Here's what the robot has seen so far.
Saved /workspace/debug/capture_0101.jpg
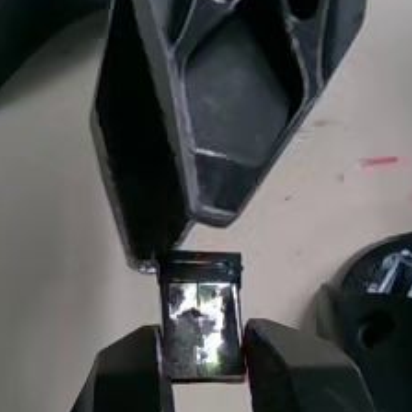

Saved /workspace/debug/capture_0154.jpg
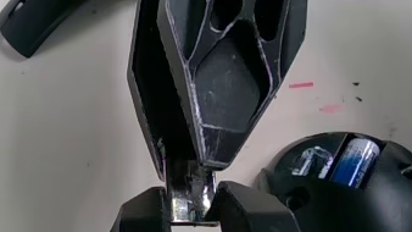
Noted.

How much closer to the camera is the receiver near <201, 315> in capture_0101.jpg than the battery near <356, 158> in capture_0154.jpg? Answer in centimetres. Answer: 7.9 centimetres
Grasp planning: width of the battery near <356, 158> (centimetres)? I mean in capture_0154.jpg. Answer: approximately 1.2 centimetres
